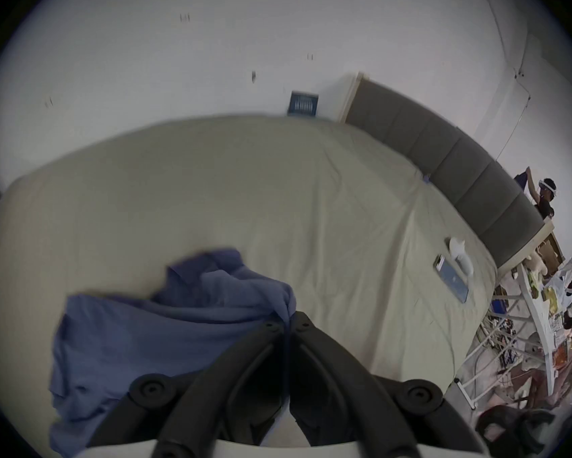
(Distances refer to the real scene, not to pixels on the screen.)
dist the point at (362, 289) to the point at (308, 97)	100 centimeters.
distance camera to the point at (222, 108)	74 centimeters.
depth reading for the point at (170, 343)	16 centimeters.
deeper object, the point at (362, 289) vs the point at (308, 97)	The point at (308, 97).
